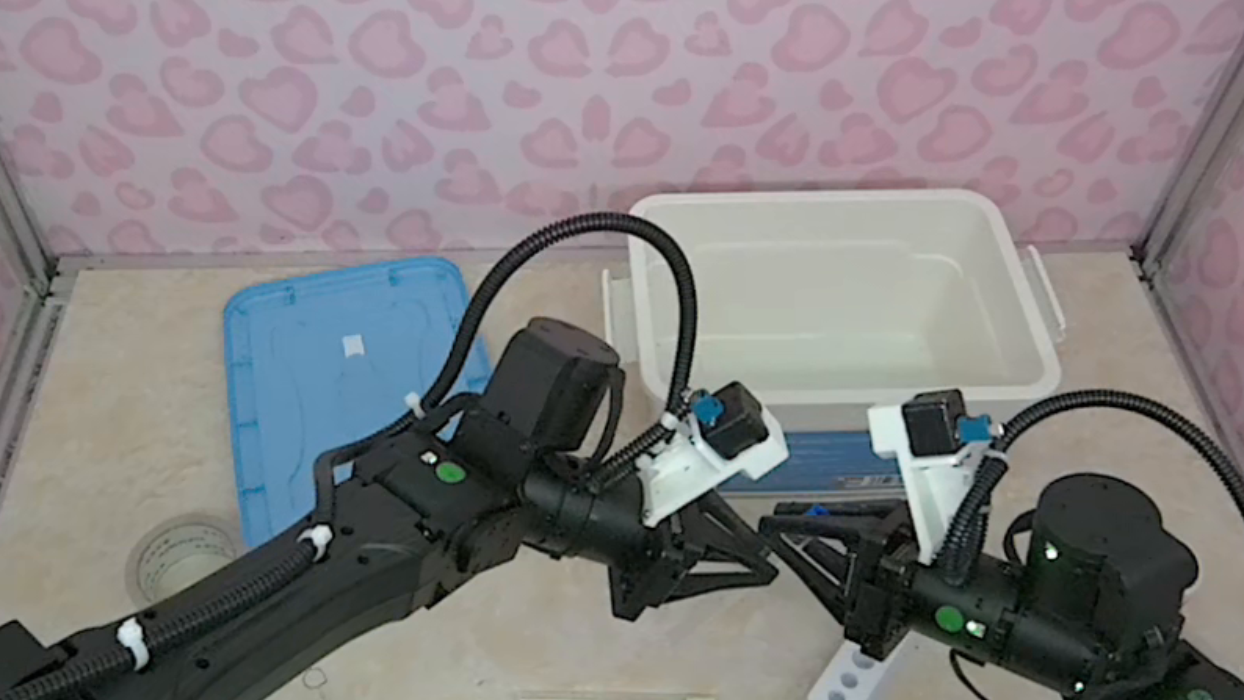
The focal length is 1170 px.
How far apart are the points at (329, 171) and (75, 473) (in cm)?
37.8
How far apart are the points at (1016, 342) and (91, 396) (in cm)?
83.7
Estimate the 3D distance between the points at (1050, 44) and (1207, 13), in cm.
13.4
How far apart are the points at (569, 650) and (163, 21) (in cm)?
65.8
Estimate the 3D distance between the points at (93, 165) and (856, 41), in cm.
75.0
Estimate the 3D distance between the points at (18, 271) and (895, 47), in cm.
91.1
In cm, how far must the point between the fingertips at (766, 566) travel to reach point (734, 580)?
2.7
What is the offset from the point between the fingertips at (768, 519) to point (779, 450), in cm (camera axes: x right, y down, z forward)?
-0.6, -4.8, -6.4
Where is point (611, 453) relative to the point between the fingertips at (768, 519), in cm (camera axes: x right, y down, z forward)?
-10.3, -4.8, -8.2
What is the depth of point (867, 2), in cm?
104.8
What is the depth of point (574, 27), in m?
1.066
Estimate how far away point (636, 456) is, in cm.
65.2
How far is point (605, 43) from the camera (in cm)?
107.3
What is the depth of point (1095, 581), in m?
0.571
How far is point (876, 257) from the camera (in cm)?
107.4
